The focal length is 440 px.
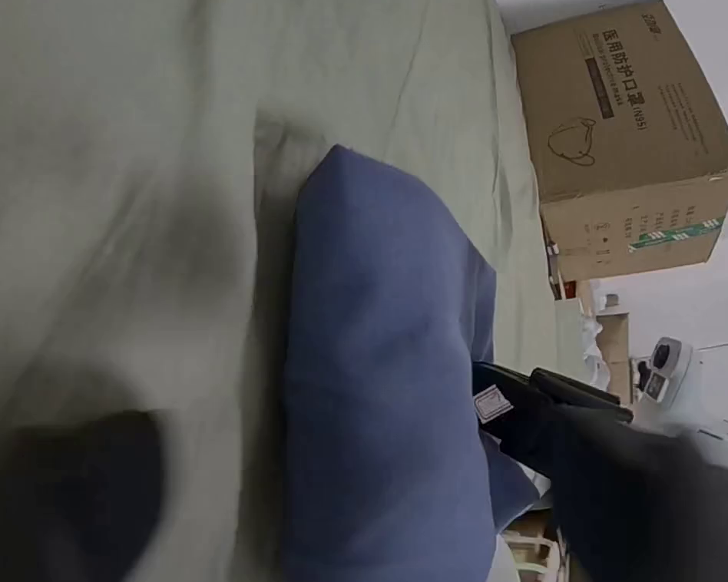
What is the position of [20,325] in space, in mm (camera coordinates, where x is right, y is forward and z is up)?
(-75, 77, -10)

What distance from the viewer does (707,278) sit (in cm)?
227.1

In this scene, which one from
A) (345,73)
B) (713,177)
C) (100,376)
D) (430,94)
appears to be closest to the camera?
(100,376)

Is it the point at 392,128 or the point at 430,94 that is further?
the point at 430,94

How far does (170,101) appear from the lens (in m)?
0.114

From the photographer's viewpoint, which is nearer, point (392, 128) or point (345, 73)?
point (345, 73)

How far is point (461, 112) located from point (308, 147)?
0.277 m

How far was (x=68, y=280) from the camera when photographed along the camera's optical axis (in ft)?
0.289

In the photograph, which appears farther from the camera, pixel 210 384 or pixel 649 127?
pixel 649 127

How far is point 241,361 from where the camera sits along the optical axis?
0.447 feet

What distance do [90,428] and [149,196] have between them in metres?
0.063

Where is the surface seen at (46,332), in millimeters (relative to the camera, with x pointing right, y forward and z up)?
(-71, 82, -12)

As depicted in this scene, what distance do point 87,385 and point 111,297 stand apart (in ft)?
0.076

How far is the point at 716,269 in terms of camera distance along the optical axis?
217.6 cm

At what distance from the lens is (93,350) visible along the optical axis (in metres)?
0.093

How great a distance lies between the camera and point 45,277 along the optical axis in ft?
0.271

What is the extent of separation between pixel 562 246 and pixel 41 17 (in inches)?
46.09

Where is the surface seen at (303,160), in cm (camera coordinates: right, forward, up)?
(-2.5, 17.2, 5.3)

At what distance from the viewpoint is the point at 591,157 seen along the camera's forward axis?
0.873m

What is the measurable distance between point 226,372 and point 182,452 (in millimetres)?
29

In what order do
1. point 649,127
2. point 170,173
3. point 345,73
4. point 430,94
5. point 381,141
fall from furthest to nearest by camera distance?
1. point 649,127
2. point 430,94
3. point 381,141
4. point 345,73
5. point 170,173

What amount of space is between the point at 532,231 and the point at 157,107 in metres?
0.717

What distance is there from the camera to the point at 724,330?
2398 mm
